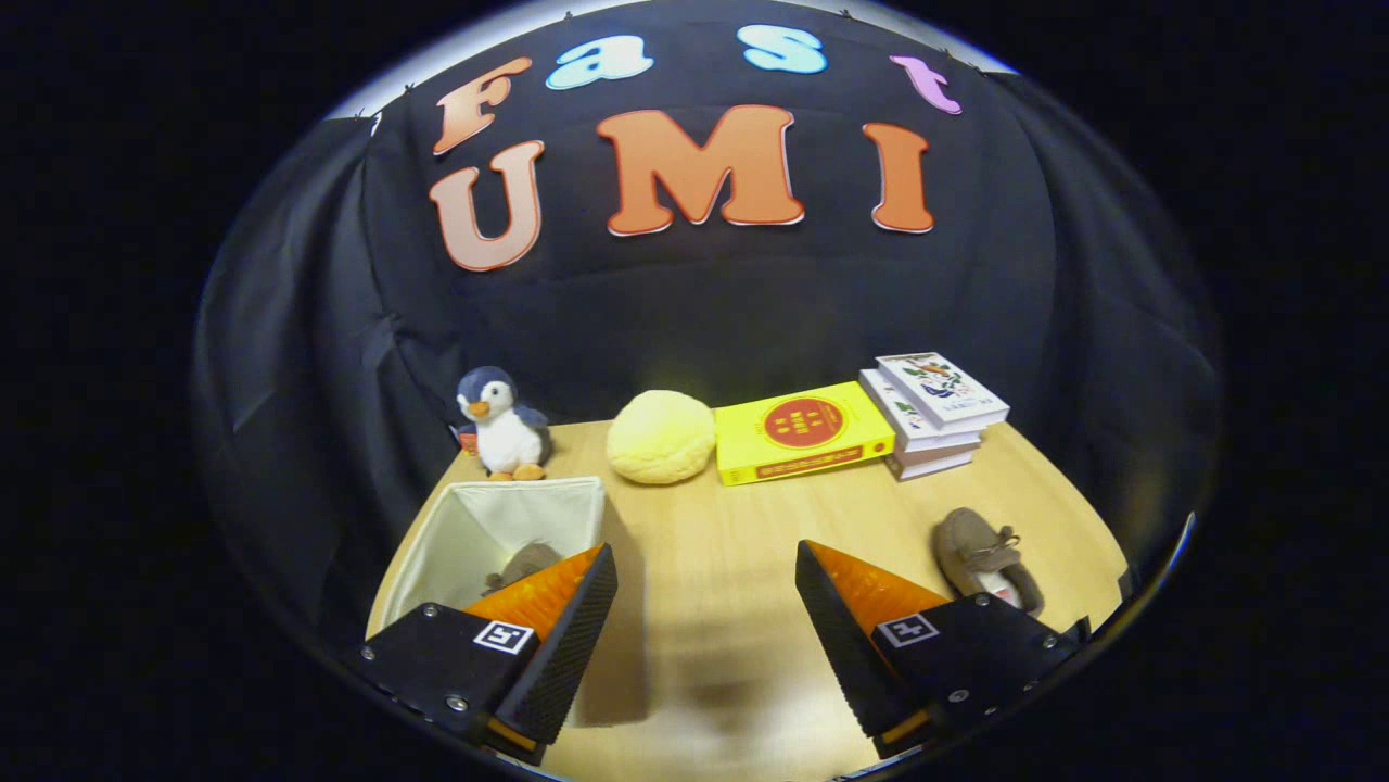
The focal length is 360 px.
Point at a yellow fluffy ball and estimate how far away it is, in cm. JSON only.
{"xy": [663, 427], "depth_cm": 48.8}
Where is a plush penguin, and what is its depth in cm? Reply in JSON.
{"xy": [513, 427], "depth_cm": 53.4}
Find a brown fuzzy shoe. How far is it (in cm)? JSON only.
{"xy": [977, 552], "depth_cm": 26.6}
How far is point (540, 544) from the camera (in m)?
0.347
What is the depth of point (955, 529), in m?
0.318
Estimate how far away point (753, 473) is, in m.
0.505
